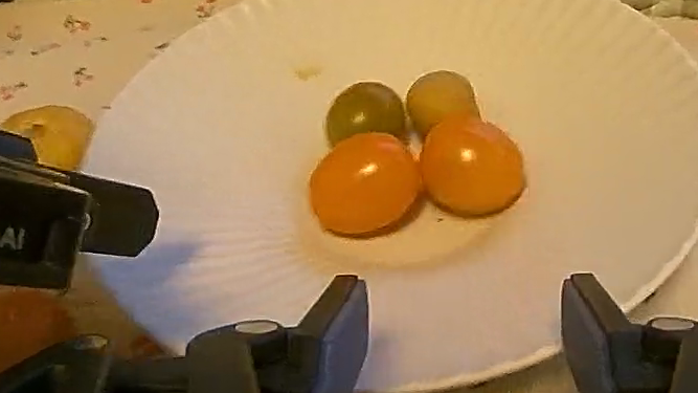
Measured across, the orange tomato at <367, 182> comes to 1.4 inches.
